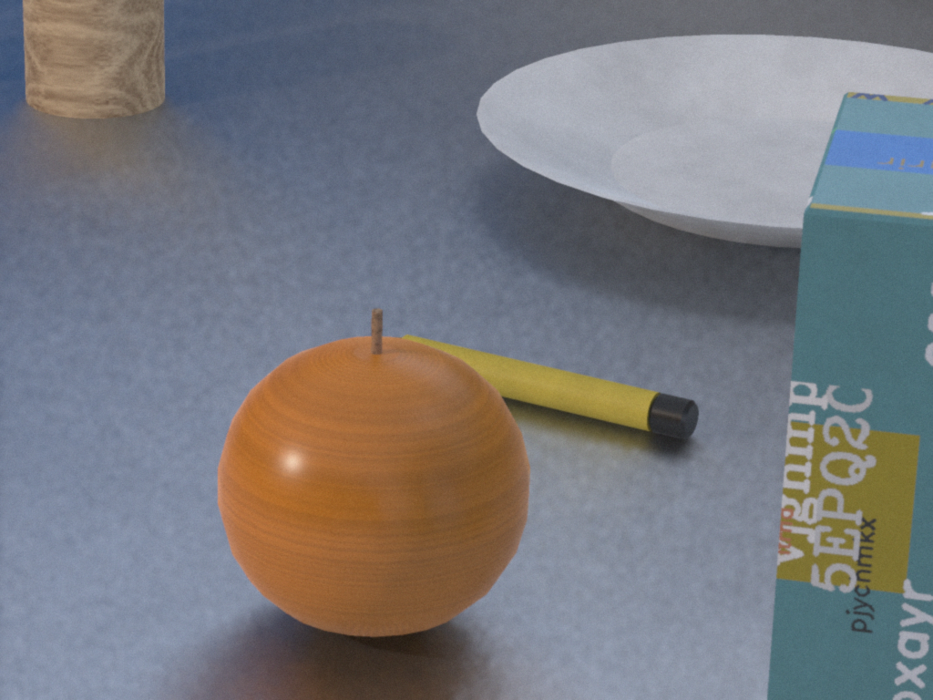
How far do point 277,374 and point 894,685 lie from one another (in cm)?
24.0

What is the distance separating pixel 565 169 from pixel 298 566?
0.334 metres

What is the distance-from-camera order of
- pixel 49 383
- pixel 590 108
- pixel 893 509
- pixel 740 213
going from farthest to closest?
pixel 590 108 → pixel 740 213 → pixel 49 383 → pixel 893 509

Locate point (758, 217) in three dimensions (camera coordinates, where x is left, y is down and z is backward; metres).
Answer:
(-0.094, -0.043, -0.928)

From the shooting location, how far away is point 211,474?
2.436 ft

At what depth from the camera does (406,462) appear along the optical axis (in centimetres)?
62.6

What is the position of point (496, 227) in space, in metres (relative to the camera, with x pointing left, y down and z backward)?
(-0.009, -0.039, -0.924)

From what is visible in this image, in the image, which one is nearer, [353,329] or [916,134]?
[916,134]

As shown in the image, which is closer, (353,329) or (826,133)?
(353,329)

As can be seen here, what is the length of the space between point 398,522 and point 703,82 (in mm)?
446

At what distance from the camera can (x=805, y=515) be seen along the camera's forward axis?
17.06 inches

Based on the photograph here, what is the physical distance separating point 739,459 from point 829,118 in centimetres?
29.4

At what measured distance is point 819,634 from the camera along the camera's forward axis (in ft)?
1.444

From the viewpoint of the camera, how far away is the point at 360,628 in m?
0.644

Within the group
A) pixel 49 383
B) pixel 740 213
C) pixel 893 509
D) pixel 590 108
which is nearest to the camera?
pixel 893 509

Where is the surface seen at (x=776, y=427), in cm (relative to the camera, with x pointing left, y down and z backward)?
(-8.4, 2.1, -78.0)

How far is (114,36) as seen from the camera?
3.310ft

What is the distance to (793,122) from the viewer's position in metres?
1.023

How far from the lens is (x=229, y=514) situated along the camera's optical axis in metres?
0.646

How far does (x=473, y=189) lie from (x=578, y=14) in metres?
0.226

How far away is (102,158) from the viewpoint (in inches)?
38.51

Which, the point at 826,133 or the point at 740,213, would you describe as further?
the point at 826,133
